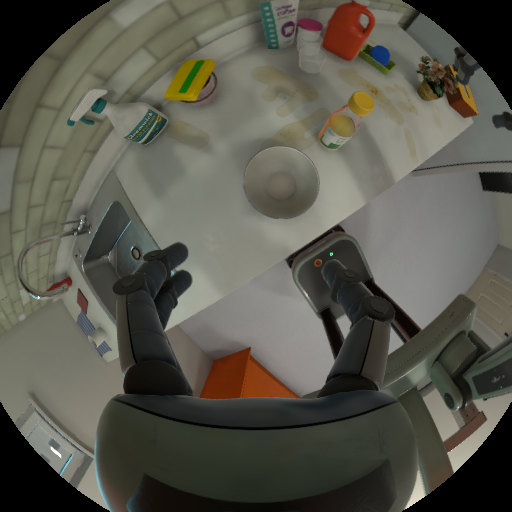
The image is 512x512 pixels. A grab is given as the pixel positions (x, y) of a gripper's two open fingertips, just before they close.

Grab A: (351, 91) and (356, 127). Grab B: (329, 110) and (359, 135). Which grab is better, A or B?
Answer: A

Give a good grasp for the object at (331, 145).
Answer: [[339, 99], [368, 123]]

